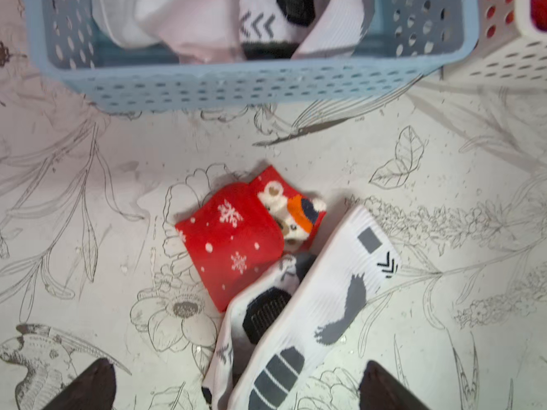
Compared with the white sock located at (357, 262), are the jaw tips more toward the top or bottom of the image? bottom
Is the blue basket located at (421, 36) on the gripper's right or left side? right
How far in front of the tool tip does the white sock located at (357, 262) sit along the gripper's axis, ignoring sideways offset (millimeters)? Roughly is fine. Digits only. 148
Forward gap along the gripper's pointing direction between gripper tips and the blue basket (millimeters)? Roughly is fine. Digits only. 200
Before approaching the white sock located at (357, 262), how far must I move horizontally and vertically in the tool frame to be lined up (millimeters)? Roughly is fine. right by 110, down by 60
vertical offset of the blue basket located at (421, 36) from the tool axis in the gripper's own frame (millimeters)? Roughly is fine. up by 110
